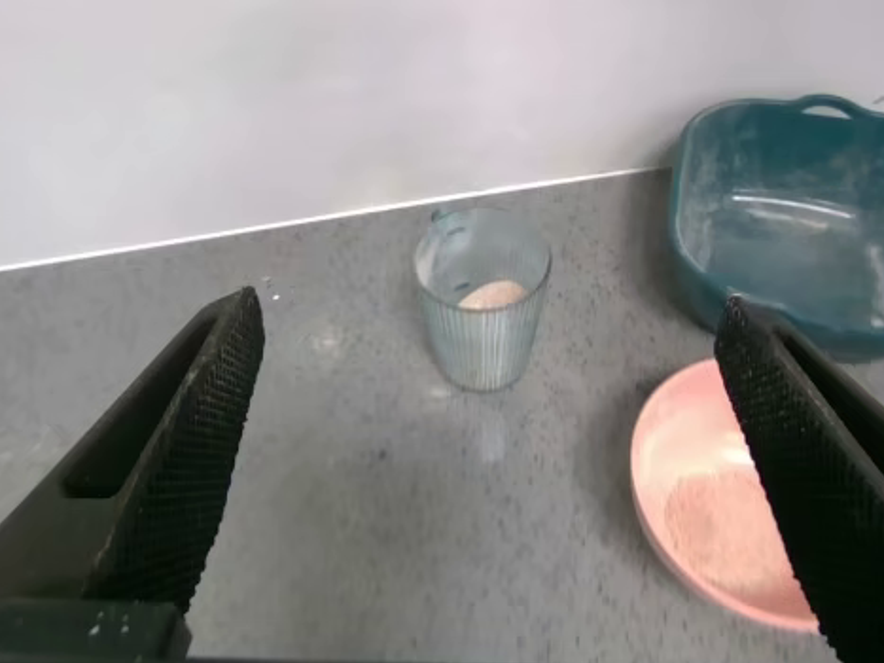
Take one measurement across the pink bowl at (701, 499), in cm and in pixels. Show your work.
True span ≈ 12.1 cm
Opposite edges: (657, 388), (746, 616)
Apparent span = √((746 - 657)² + (616 - 388)²) = 245 px
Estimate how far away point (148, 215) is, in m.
0.518
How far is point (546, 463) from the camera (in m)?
0.402
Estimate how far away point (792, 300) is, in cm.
45.3
